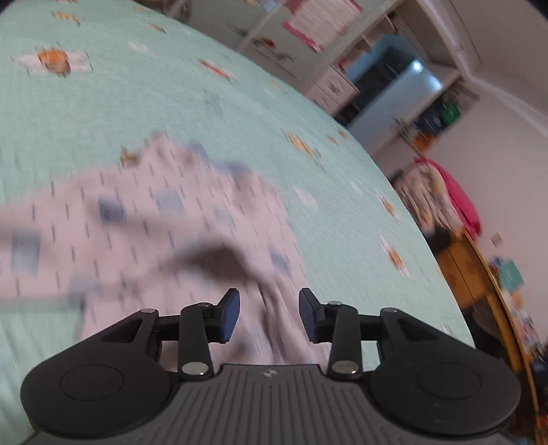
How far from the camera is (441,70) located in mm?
1982

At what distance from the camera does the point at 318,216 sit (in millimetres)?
407

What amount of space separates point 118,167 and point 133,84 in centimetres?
21.1

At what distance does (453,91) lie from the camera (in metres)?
2.04

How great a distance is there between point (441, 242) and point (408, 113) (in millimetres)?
1611

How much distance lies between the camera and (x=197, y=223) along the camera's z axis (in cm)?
21.9

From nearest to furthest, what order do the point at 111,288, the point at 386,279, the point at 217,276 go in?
the point at 111,288 < the point at 217,276 < the point at 386,279

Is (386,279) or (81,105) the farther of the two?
(386,279)

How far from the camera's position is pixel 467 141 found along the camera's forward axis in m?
1.88

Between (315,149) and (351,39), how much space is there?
74.94 inches

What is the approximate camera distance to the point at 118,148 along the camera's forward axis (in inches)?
8.56

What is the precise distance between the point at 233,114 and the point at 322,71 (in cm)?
200.7

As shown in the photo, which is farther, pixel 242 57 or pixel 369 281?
pixel 242 57

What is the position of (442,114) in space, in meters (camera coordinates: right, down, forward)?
(1.921, -1.310, 2.133)

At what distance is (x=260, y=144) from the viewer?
44.3 cm

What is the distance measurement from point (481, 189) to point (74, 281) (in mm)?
2600

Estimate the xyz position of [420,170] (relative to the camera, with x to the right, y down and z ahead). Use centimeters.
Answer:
(112.0, -46.2, 162.0)

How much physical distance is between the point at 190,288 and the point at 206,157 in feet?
0.60

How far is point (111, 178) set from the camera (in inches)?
7.51

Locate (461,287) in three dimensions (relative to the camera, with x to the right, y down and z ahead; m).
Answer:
(1.221, 0.352, 1.259)

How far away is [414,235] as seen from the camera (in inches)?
34.52

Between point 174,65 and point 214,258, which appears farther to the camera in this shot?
point 174,65

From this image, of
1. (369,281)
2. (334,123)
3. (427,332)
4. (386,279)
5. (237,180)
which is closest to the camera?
(427,332)
